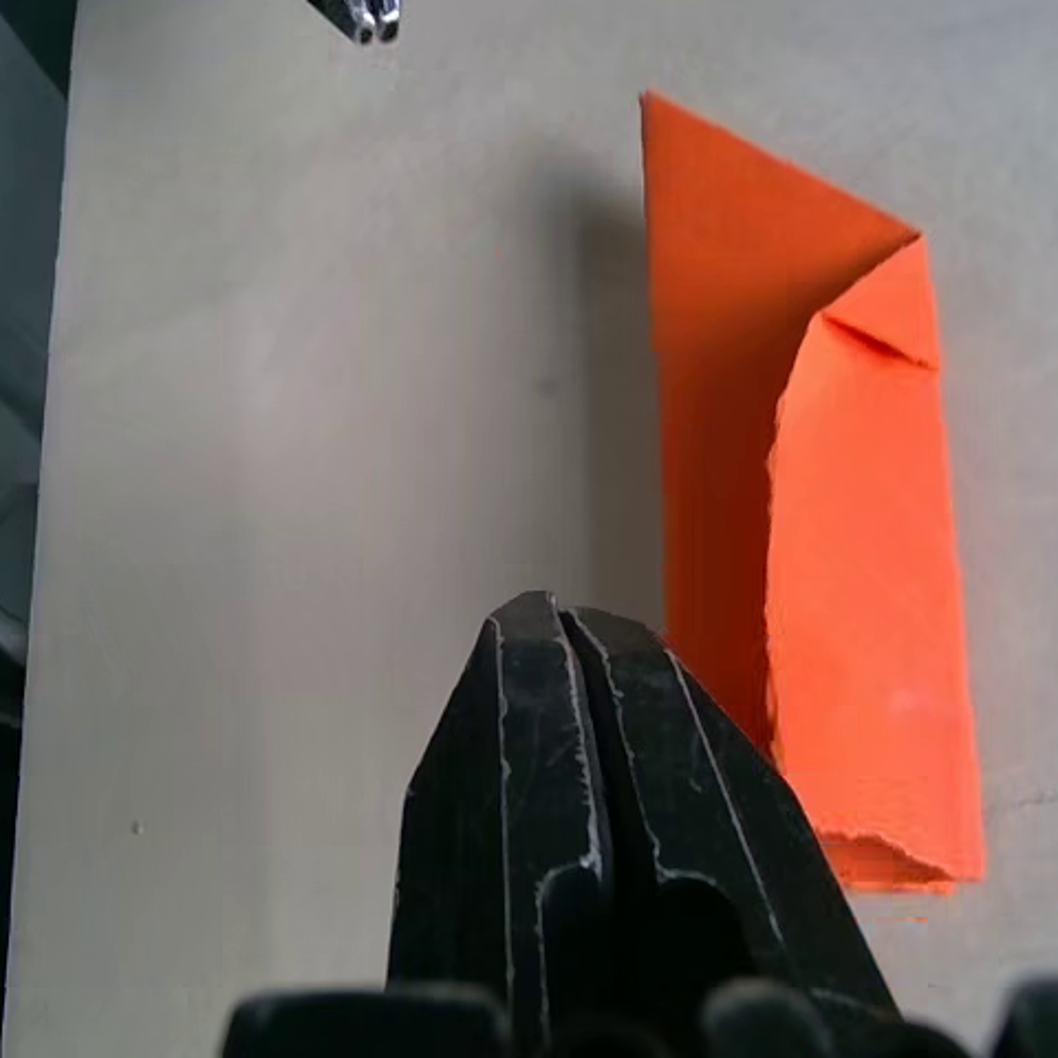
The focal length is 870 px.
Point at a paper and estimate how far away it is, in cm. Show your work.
Location: (816, 265)
Edge pixels: (664, 504), (947, 478)
Apparent size = sqrt((947 - 664)^2 + (504 - 478)^2) = 284 px
Actual size ≈ 4.8 cm
Depth = focal length * actual size / apparent size = 870 * 4.8 / 284 = 14.7 cm
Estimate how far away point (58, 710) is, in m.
0.165
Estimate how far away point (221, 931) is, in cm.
14.6
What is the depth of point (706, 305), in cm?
15.0
